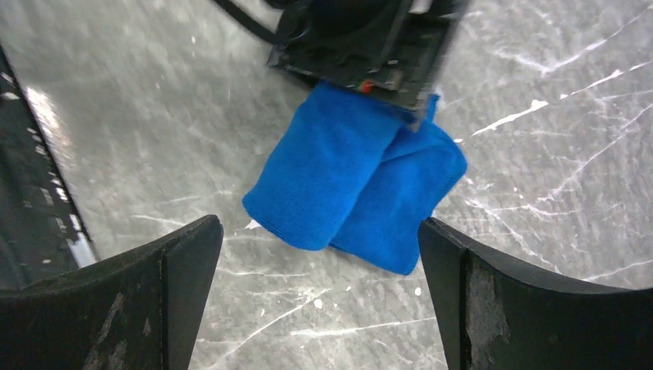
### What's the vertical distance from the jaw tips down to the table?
130 millimetres.

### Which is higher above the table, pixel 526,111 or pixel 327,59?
Pixel 327,59.

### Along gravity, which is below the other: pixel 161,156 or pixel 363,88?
Pixel 161,156.

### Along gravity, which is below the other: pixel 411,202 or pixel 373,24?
Pixel 411,202.

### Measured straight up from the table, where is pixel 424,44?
120 millimetres.

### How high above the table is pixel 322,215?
75 millimetres.

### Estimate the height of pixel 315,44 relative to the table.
94 millimetres.

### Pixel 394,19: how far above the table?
125 millimetres.

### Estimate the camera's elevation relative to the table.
275 millimetres.

